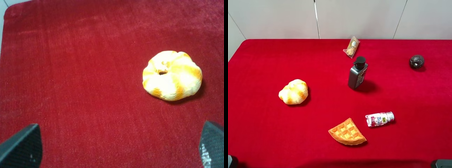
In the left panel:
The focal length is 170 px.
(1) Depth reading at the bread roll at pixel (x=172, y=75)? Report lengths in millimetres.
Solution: 300
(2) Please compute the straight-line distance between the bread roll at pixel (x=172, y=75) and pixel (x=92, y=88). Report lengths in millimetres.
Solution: 162
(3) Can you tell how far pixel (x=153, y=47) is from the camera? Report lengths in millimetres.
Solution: 404
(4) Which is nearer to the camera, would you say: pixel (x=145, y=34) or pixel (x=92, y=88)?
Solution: pixel (x=92, y=88)
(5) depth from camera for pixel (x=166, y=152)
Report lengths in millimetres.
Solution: 289
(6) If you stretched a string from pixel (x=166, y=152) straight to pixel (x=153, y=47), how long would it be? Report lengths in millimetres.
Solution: 225
